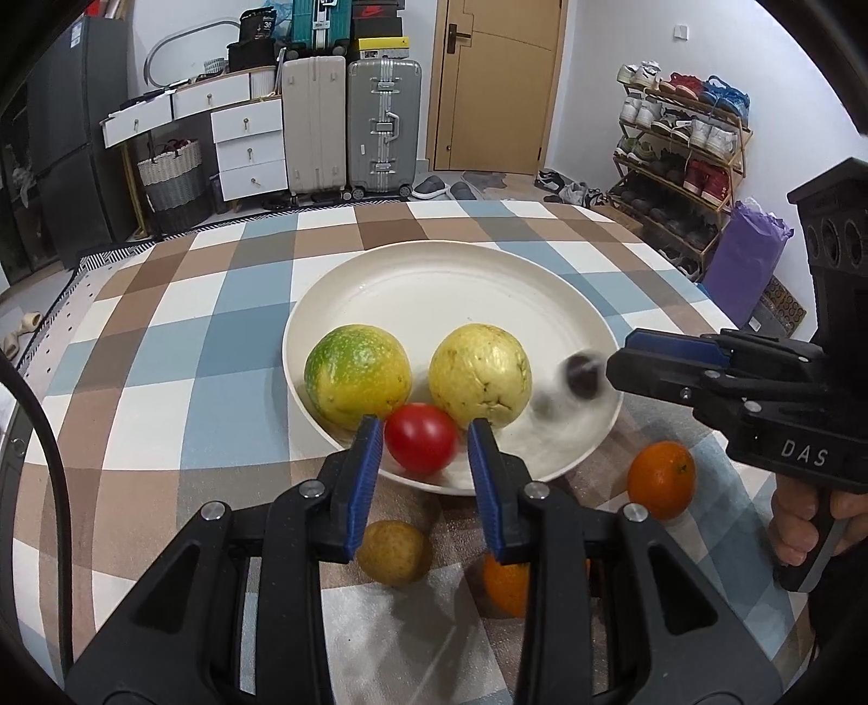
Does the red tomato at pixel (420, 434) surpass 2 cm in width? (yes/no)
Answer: Yes.
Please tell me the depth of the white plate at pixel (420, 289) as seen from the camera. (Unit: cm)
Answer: 27.8 cm.
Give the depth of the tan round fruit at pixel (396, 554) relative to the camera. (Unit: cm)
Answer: 11.5 cm.
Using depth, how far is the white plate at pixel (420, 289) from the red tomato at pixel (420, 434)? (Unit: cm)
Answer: 15.5 cm.
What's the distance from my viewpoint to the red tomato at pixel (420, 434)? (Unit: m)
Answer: 0.149 m.
